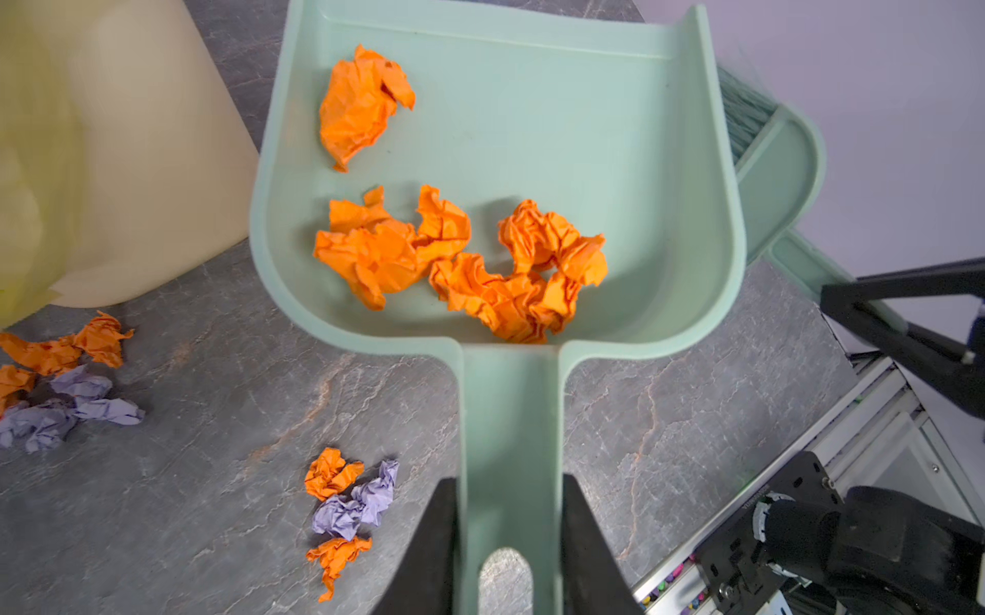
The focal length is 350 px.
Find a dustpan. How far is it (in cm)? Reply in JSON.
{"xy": [566, 111], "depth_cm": 13.4}
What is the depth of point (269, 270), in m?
0.088
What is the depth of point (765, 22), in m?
0.456
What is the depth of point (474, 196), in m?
0.128
